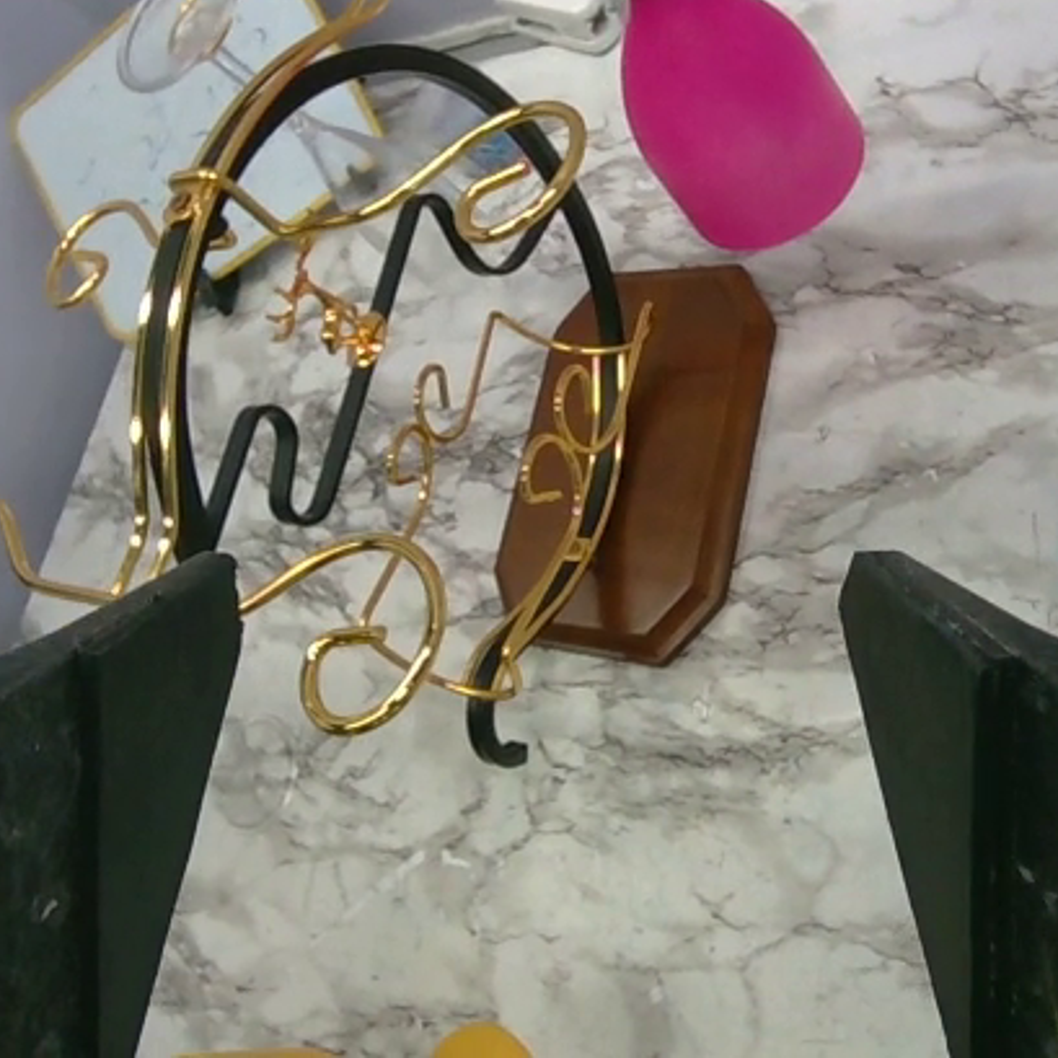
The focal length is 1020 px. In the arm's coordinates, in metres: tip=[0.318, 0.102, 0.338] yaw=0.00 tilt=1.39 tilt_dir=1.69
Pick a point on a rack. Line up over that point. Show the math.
Rack: pixel (541, 593)
Going straight down, the gripper lands at: (1001, 808)
Error right in the image ≈ -0.180 m
Error up in the image ≈ 0.107 m
Image right, in the arm's axes = (cos(yaw), sin(yaw)) = (cos(0.00), sin(0.00)) = (1.000, 0.000)
Image up, in the arm's axes = (-sin(yaw), cos(yaw)) = (0.000, 1.000)
Move = error right × image right + error up × image up = -0.180 × (1.000, 0.000) + 0.107 × (0.000, 1.000) = (-0.180, 0.107) m
New position = tip + move = (0.318, 0.102) + (-0.180, 0.107) = (0.138, 0.209) m
Distance to move = √((-0.180)² + 0.107²) = 0.209 m
Lined up before the move (within 0.02 m)? 0.209 ≥ 0.02, so no
